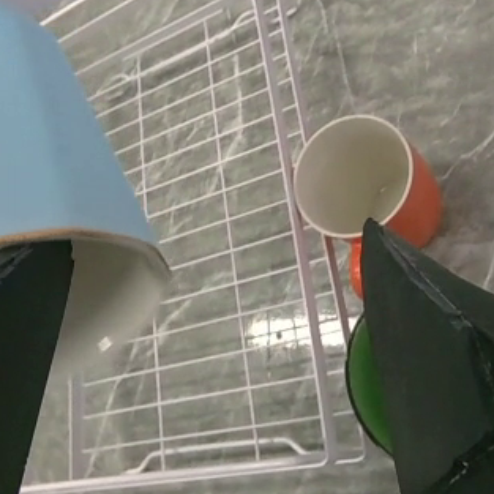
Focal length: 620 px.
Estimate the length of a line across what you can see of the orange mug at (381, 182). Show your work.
Physical size ≈ 7.9 cm
Edges: (318, 228), (420, 156)
Size in pixels = √((420 - 318)² + (228 - 156)²) = 125 px
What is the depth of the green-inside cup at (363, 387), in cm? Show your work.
Physical size ≈ 5.9 cm
Edges: (352, 332), (375, 443)
Size in pixels = √((375 - 352)² + (443 - 332)²) = 113 px
Depth = focal length · physical size / size in pixels = 620 · 5.9 / 113 = 32.4 cm
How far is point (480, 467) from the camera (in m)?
0.076
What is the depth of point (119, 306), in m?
0.178
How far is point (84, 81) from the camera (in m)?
0.752
